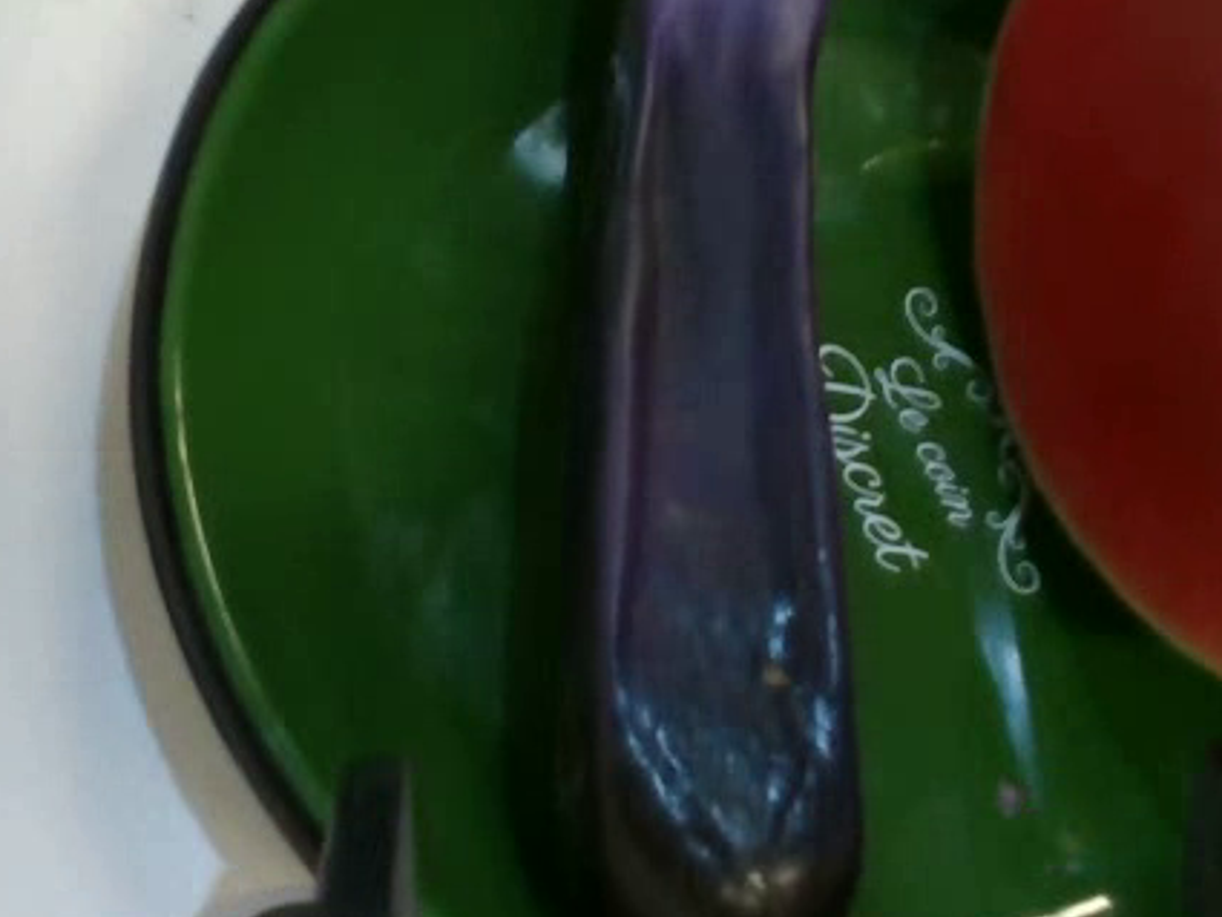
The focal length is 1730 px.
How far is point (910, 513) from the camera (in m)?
0.281
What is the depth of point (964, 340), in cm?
29.2
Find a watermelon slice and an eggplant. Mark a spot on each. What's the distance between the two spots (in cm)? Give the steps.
Watermelon slice: pixel (1206, 271), depth ~ 24.6 cm
Eggplant: pixel (714, 501), depth ~ 23.7 cm
Difference in the image plane ~ 7.7 cm
Depth difference = 24.6 - 23.7 = 0.9 cm
Distance = sqrt(difference in the image plane**2 + depth difference**2) = sqrt(7.7**2 + 0.9**2) = 7.8 cm
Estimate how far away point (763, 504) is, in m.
0.238
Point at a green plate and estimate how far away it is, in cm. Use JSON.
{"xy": [355, 380], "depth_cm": 26.9}
